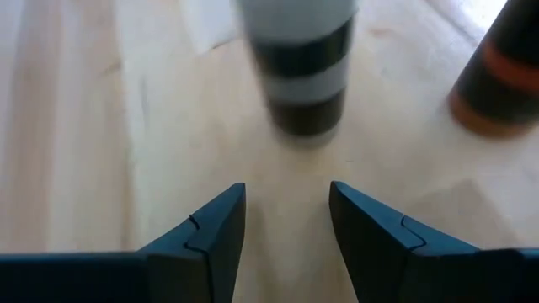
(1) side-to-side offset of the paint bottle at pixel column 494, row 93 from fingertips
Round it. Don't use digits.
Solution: Seven centimetres right
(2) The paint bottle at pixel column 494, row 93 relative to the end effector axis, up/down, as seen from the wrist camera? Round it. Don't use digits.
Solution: Four centimetres up
